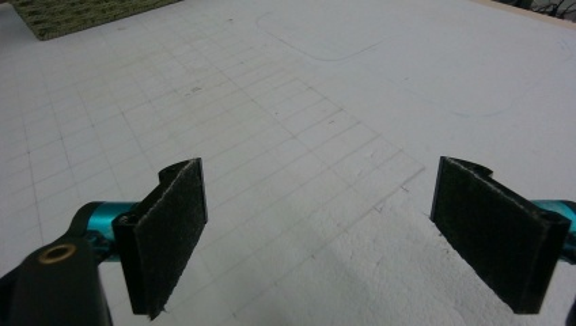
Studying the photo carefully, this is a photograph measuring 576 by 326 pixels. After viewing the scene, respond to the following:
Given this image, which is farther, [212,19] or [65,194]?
[212,19]

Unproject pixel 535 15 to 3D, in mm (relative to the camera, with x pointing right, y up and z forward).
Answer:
(273, 162, 324)

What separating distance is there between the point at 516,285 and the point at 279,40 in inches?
12.03

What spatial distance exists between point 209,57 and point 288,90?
4.08 inches

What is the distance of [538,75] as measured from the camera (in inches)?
9.86

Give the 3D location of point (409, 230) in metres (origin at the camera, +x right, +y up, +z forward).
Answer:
(0.068, -0.038, 0.163)

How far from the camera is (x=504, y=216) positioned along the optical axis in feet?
0.229

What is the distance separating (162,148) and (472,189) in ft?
0.655

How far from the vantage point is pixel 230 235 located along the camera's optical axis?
0.168m

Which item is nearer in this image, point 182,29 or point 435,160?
point 435,160

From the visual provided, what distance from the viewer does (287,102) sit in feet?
0.808

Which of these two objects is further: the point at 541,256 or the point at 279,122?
the point at 279,122

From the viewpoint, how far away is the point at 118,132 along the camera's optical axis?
0.768ft

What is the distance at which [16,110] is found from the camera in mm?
262

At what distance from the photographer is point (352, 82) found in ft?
0.851

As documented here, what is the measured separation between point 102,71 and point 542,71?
1.354 feet

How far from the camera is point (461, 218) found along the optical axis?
87mm

